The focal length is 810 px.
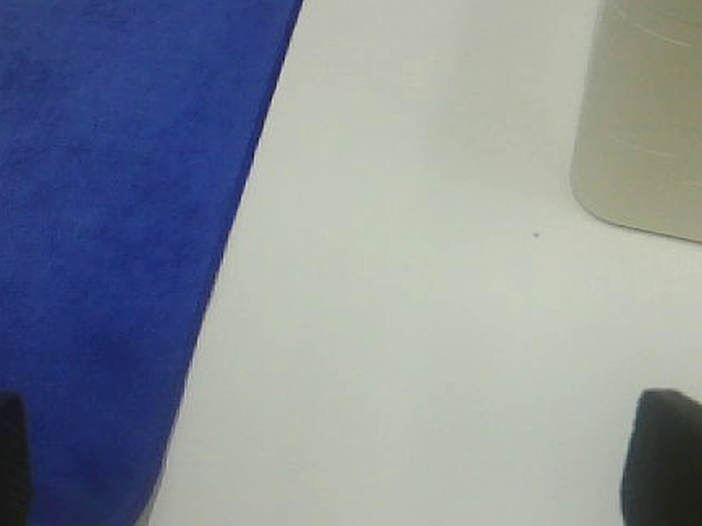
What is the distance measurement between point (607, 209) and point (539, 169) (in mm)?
54

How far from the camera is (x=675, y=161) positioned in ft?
1.328

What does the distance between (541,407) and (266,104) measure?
26.1 cm

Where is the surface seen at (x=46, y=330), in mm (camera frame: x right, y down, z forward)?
(-155, 35, 410)

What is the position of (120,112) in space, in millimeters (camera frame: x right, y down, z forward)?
(-147, -96, 512)

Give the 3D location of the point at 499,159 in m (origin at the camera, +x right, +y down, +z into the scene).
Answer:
(0.090, -0.063, 0.493)

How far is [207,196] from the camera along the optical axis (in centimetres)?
47.0

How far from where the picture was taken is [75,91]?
1.714ft

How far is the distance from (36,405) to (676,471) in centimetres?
33.8

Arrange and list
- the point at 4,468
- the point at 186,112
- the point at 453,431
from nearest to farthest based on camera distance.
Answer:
the point at 4,468 → the point at 453,431 → the point at 186,112

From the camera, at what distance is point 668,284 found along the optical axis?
0.437 metres

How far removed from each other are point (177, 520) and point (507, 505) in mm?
144

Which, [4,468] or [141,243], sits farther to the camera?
[141,243]

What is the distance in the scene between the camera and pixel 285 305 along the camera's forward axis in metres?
0.425

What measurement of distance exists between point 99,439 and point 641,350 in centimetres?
26.6

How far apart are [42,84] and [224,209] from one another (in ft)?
0.547

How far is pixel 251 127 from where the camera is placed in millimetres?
507

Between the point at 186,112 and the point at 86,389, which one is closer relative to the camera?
the point at 86,389

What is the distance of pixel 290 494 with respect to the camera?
363 millimetres

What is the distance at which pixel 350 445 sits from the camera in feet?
1.238

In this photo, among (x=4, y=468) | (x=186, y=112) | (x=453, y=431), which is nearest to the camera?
(x=4, y=468)

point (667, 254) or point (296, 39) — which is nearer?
point (667, 254)

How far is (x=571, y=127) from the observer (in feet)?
1.679
